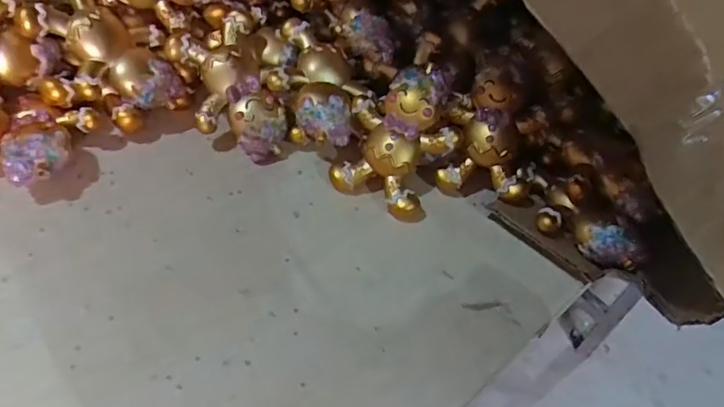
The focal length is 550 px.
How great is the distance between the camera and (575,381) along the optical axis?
146.3cm

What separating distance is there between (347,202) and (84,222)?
19.0 centimetres

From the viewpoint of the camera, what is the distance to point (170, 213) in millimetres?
409

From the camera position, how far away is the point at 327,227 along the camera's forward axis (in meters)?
0.42

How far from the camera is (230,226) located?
0.41 m

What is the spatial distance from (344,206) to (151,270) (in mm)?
148

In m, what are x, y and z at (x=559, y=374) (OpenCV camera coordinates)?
(0.515, 0.446, 1.449)

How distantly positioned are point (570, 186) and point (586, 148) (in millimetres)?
41

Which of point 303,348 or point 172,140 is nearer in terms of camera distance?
point 303,348

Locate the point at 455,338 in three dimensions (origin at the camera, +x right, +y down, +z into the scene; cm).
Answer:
(6.2, 8.9, 36.7)

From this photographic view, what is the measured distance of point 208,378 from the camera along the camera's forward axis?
326 millimetres

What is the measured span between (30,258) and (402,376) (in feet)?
0.83

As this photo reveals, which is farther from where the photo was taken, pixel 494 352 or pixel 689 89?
pixel 494 352

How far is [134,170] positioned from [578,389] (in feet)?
4.46

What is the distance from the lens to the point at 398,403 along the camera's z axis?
1.082ft

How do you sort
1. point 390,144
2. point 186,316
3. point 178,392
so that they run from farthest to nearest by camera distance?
point 390,144
point 186,316
point 178,392

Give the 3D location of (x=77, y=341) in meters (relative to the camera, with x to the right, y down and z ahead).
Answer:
(-0.168, 0.082, 0.329)

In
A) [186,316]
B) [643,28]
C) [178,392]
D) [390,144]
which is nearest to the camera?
[643,28]

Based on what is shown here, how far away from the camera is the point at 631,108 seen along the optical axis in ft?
0.94

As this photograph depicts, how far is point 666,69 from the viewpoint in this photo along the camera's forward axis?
0.27 metres

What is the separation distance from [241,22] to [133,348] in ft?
0.90

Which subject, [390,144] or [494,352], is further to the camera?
[390,144]

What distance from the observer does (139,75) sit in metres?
0.45
